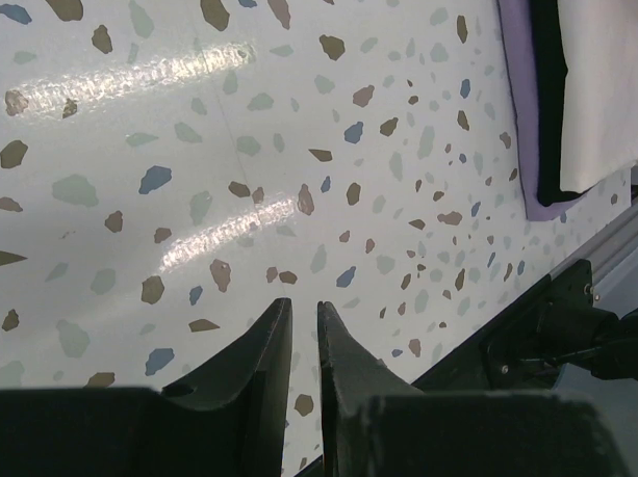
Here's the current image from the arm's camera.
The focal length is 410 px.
Depth-wise, the point at (328, 184) or the point at (183, 72): which comes first?
Options: the point at (328, 184) | the point at (183, 72)
the point at (183, 72)

Depth-wise, the point at (139, 295) or the point at (544, 310): which comes first?
Options: the point at (139, 295) | the point at (544, 310)
the point at (139, 295)

Depth-wise, the point at (55, 374) or the point at (456, 238): which comes first?
Options: the point at (456, 238) | the point at (55, 374)
the point at (55, 374)

Tell me the distance from the viewpoint to the point at (312, 465).
Options: 57 cm | 105 cm | 30 cm
30 cm

